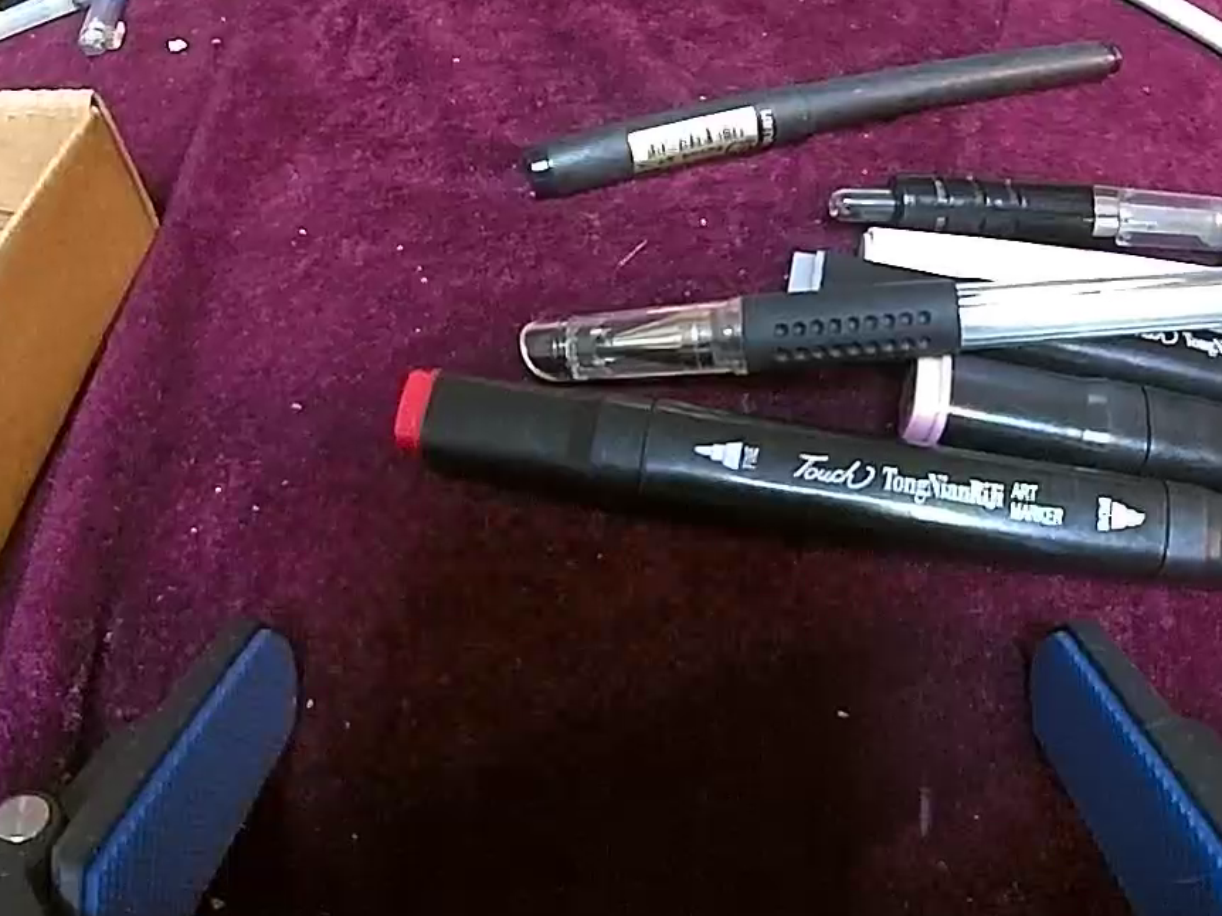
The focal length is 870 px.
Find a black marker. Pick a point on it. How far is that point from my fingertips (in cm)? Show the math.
Where the fingertips would meet: pixel (662, 596), depth ~ 13.1 cm
Black marker: pixel (594, 448), depth ~ 11.4 cm
Forward = object depth - fingertip depth = 11.4 - 13.1 = -1.7 cm
Right of the fingertips ~ -0.9 cm
Down from the fingertips ~ -2.4 cm
Distance = sqrt(forward**2 + right**2 + down**2) = sqrt((-1.7)**2 + (-0.9)**2 + (-2.4)**2) = 3.1 cm
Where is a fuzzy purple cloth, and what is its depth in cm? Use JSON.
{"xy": [665, 891], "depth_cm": 9.6}
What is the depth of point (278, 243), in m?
0.15
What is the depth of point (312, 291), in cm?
14.8
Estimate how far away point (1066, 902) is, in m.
0.09
